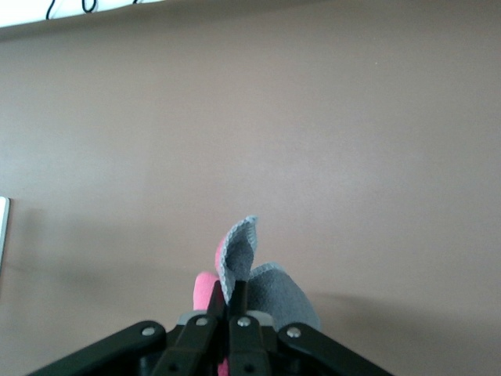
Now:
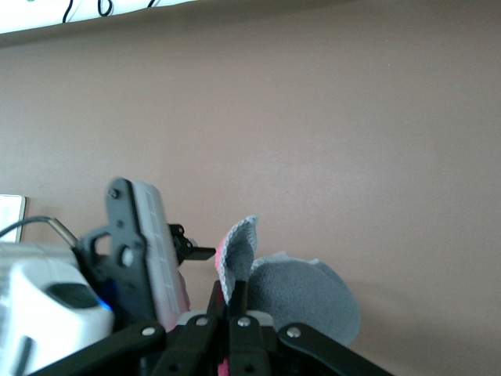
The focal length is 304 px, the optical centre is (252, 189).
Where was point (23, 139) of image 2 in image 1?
[7, 139]
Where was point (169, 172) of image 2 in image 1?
[155, 173]
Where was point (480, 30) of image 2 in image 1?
[467, 27]
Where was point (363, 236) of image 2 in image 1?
[351, 237]
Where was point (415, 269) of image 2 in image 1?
[402, 269]
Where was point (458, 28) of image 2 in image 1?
[445, 25]
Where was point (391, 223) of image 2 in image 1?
[379, 224]
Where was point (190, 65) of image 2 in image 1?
[176, 63]
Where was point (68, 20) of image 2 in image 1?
[51, 17]
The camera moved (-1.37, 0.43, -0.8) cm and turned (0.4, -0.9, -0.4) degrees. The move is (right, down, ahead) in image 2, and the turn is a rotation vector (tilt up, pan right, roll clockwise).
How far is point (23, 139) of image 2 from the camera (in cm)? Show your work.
Match in image 1: (7, 139)
Lens distortion: small
With the camera's turn undone = (7, 139) rotated by (-0.4, 0.9, 0.4) degrees = (15, 140)
Disparity in x = 15 − 23 = -8 px, too small to triangulate
Depth ≈ 70.1 cm
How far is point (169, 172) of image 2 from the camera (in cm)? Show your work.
Match in image 1: (155, 173)
Lens distortion: small
With the camera's turn undone = (155, 173) rotated by (-0.4, 0.9, 0.4) degrees = (160, 175)
Disparity in x = 160 − 169 = -9 px, too small to triangulate
Depth ≈ 55.5 cm
